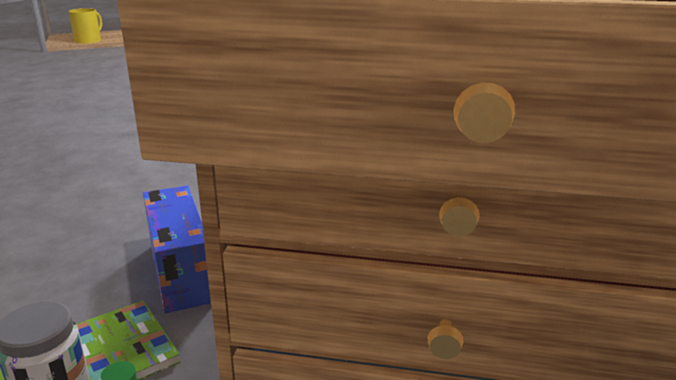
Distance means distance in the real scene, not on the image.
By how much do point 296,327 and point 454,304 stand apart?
137 mm

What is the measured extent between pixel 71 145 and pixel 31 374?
865 mm

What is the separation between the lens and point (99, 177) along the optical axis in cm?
113.2

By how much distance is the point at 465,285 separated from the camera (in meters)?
0.465

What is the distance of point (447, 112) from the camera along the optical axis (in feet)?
0.978

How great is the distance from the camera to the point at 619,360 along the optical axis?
1.545 ft

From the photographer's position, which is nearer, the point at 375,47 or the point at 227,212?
the point at 375,47

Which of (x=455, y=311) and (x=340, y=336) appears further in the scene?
(x=340, y=336)

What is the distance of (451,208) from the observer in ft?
1.332

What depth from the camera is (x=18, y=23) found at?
242.8 centimetres

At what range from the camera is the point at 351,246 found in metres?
0.467

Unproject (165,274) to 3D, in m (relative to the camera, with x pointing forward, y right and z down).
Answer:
(0.744, -0.216, 0.105)

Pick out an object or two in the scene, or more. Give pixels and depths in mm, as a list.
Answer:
- box (177, 248): 735 mm

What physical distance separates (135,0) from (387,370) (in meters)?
0.372

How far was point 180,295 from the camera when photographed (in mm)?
766

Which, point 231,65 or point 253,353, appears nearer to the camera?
point 231,65

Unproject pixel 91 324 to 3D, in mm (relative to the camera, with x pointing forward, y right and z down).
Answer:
(729, -302, 165)

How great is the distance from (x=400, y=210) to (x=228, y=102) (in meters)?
0.178
